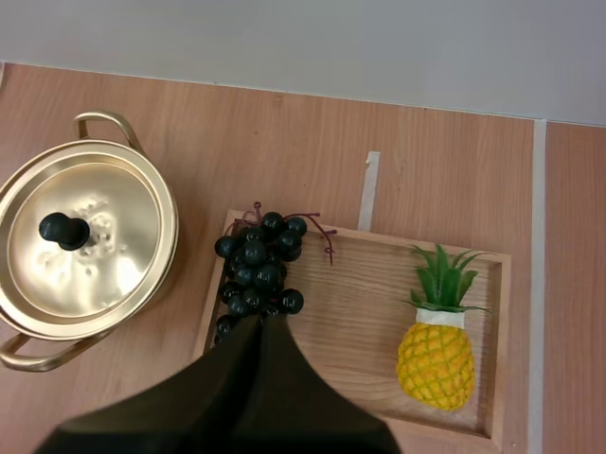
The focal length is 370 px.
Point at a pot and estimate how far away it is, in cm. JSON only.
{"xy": [89, 219], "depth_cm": 30.5}
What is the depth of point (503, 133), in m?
0.379
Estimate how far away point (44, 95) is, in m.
0.433
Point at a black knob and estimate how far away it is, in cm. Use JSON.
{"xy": [70, 232], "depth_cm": 28.6}
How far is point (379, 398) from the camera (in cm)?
31.9
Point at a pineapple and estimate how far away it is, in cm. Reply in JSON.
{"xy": [434, 369], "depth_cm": 26.8}
